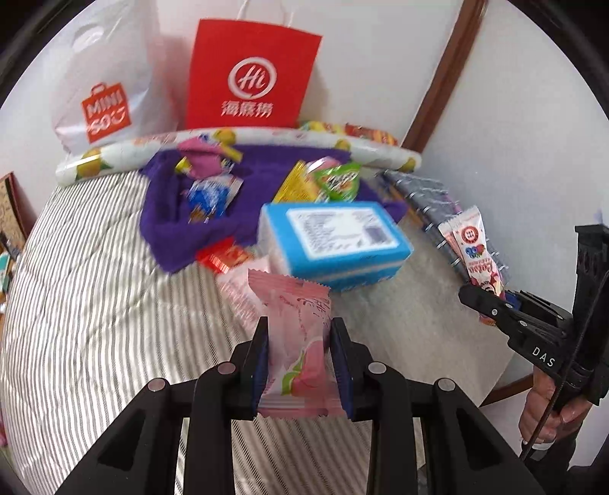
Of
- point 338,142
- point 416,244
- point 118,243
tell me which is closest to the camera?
point 118,243

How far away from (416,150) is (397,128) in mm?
108

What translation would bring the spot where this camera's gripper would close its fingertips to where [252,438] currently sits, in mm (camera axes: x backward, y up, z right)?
(-11, -99, -37)

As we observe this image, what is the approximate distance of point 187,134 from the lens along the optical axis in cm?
31.3

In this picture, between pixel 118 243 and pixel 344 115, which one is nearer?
pixel 118 243

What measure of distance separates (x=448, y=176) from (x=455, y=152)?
0.274 ft

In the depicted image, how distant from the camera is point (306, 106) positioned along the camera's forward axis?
19.72 inches

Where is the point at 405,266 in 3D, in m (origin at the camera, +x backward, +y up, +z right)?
(-0.314, -0.003, 0.152)

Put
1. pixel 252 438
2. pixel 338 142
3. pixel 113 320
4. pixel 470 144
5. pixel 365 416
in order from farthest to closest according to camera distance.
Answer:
pixel 470 144, pixel 338 142, pixel 113 320, pixel 252 438, pixel 365 416

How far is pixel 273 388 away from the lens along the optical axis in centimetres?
9.0

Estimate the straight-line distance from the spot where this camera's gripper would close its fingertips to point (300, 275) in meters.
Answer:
0.068

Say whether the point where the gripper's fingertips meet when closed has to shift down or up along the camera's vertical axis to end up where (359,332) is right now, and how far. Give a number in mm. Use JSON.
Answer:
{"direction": "down", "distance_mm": 34}

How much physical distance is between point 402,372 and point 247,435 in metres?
0.161

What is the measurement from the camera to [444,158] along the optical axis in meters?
0.601

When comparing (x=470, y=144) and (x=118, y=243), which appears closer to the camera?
(x=118, y=243)

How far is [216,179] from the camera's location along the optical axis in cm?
29.3

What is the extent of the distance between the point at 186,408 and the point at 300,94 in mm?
494

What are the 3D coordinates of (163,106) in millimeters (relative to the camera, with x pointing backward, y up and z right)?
(-290, 279, -242)

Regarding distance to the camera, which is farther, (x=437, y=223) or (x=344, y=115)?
(x=344, y=115)

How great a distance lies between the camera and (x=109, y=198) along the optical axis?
256 mm

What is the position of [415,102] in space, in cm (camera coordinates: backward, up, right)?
(-56.2, 53.4, 37.7)

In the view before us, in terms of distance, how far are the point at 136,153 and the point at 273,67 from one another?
0.281 m

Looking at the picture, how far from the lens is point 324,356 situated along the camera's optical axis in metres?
0.099

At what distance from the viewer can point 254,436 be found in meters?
0.143

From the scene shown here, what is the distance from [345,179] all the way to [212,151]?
0.620 feet

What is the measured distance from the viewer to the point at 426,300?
0.281 m

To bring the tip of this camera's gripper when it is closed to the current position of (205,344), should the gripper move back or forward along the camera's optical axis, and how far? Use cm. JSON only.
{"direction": "forward", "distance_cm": 5.0}
